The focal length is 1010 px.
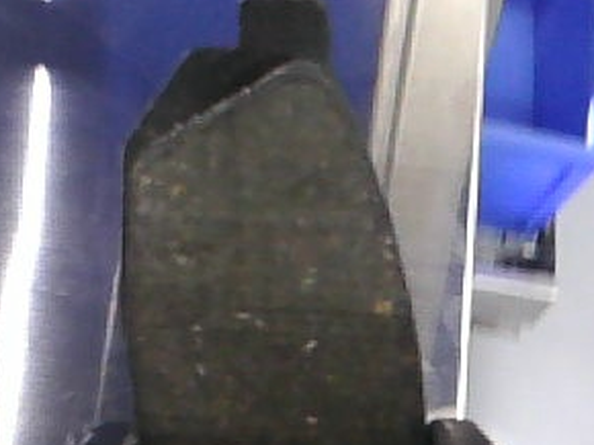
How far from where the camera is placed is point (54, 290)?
356mm

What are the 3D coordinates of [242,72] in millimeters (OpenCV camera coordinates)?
(-7, -18, 124)

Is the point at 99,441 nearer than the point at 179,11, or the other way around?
the point at 99,441

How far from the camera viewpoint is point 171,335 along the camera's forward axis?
0.12 meters

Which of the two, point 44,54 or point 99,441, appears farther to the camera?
point 44,54

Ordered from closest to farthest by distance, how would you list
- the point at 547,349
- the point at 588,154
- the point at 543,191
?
the point at 588,154 → the point at 543,191 → the point at 547,349

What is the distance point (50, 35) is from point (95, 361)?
147mm

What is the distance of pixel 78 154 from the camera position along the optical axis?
0.39 meters

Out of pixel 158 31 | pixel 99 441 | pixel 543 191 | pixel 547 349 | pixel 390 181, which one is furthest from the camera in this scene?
pixel 547 349

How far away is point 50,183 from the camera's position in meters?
0.38

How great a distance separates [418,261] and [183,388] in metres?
0.26

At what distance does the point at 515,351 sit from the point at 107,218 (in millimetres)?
938

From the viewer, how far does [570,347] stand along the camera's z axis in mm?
1237

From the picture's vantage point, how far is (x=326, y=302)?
117 mm

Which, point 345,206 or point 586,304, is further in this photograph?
point 586,304

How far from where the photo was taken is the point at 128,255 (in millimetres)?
119

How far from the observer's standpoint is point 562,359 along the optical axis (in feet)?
4.03

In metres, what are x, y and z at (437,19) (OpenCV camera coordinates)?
(0.059, -0.085, 0.427)

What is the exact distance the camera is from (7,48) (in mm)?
411

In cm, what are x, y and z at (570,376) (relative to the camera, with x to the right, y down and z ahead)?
(32.8, 18.5, 121.8)

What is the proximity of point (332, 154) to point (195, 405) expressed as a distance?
0.109ft

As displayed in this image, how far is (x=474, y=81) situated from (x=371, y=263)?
308mm
